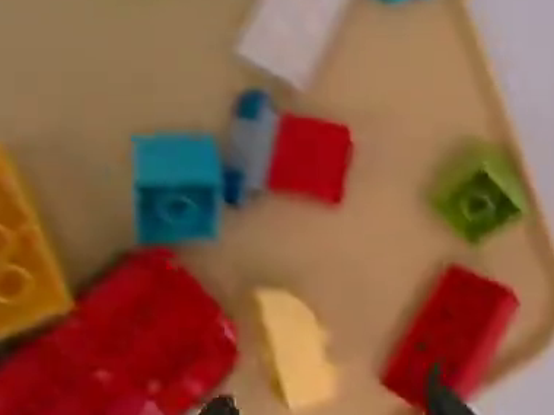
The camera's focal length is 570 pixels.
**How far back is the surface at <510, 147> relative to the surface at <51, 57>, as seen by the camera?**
Roughly 37 millimetres.

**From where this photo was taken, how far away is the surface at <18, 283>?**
Roughly 206 millimetres.

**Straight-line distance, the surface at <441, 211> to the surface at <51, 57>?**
Roughly 177 millimetres.

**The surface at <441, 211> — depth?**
Roughly 257 millimetres.

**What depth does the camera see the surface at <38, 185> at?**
Roughly 231 millimetres.

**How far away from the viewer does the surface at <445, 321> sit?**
Roughly 245 millimetres.

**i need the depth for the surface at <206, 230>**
Roughly 229 millimetres.

